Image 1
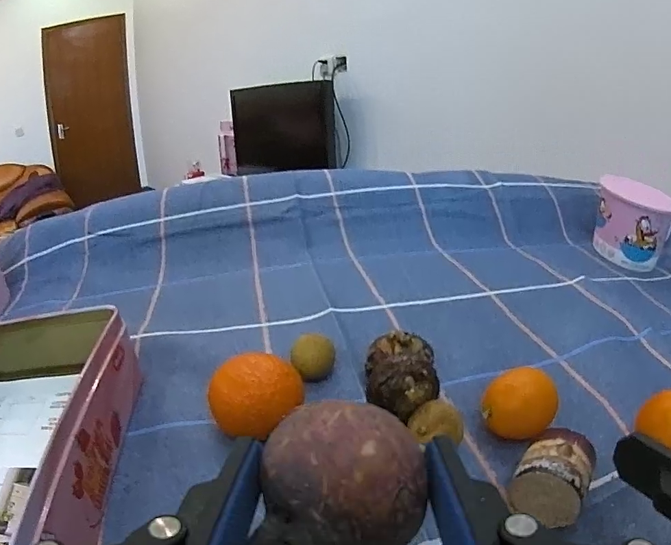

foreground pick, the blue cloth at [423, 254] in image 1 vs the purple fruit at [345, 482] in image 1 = The purple fruit
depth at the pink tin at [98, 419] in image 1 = 0.17 meters
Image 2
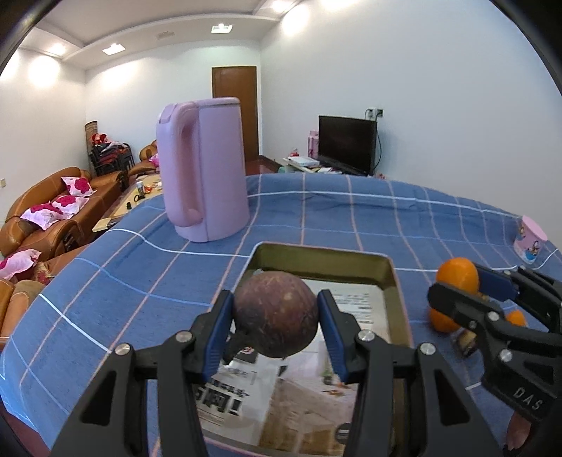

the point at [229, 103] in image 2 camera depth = 0.25 meters
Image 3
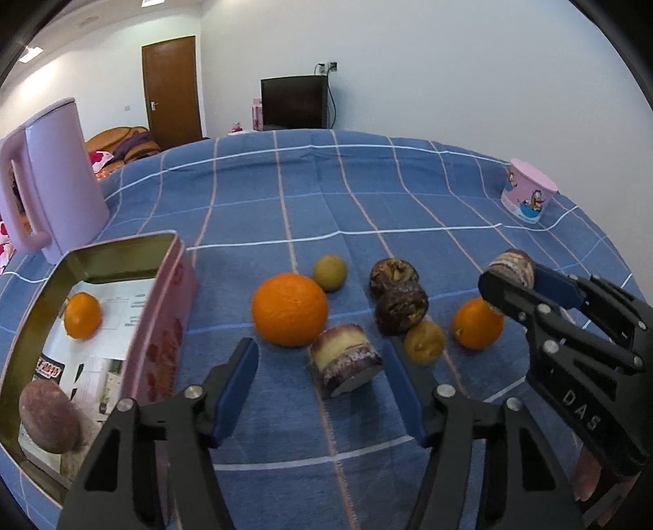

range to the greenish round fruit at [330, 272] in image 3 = 0.18 meters
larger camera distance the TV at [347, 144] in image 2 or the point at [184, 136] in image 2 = The TV at [347, 144] in image 2
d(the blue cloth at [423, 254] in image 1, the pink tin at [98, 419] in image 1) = 0.31 meters
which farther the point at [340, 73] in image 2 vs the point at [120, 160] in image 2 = The point at [120, 160] in image 2
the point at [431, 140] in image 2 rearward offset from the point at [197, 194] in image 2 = 0.72 meters
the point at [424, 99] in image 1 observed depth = 1.39 meters
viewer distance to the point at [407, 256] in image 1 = 0.39 meters
